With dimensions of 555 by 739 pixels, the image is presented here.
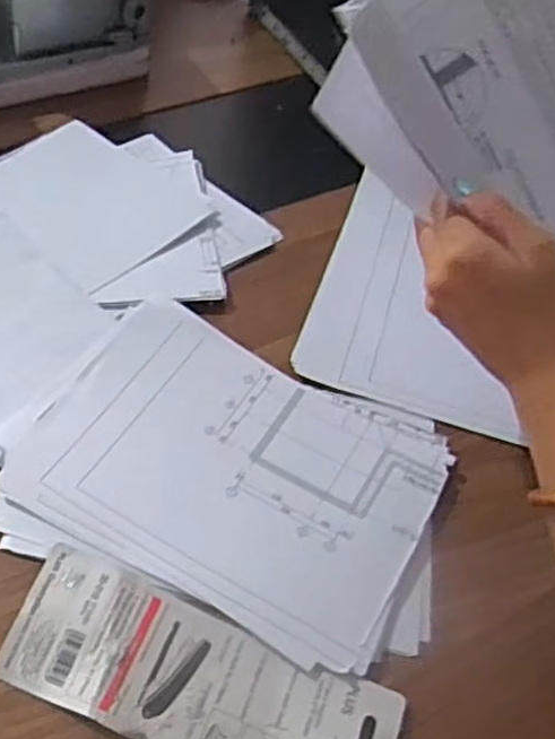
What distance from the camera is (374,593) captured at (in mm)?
383

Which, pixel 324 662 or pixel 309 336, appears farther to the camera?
pixel 309 336

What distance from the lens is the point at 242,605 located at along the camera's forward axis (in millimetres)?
371

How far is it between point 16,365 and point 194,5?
21.32 inches

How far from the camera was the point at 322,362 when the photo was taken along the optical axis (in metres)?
0.491

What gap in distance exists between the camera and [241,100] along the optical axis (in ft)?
2.199

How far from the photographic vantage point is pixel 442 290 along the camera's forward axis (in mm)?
390

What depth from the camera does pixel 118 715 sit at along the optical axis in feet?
1.050

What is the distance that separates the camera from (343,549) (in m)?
0.399

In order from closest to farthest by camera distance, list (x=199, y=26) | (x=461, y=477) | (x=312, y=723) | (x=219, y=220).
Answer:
(x=312, y=723)
(x=461, y=477)
(x=219, y=220)
(x=199, y=26)

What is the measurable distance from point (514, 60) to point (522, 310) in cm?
17.9

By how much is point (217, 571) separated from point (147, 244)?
244 mm

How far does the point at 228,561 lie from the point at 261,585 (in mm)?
21

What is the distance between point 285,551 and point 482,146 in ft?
0.877

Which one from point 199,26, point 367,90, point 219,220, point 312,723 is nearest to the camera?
point 312,723

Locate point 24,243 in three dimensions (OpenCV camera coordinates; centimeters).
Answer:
(-16.8, -8.3, 50.0)

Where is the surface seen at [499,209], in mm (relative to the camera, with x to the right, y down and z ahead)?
(106, -76, 398)

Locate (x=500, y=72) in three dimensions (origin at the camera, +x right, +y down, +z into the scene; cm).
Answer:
(12.3, -16.6, 46.9)

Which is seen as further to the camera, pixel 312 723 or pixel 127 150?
pixel 127 150

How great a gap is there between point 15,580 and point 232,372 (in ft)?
0.594

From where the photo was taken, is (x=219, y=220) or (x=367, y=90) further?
(x=219, y=220)

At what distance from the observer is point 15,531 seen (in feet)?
1.228

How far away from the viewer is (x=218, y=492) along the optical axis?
41.0cm
